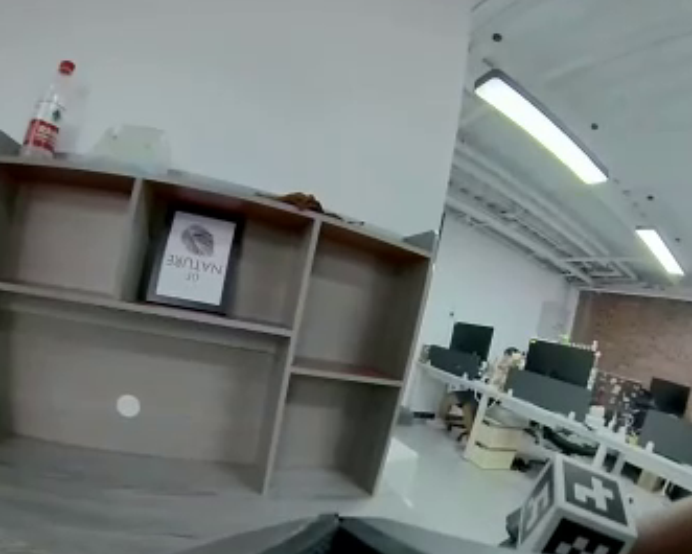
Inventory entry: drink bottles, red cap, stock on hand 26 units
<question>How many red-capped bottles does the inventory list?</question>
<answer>26 units</answer>
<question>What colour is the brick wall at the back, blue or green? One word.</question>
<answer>Brown</answer>
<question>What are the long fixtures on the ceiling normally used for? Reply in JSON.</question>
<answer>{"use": "lighting the room"}</answer>
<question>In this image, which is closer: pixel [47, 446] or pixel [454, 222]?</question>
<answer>pixel [47, 446]</answer>
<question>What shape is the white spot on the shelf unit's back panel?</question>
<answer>Round, like a disc</answer>
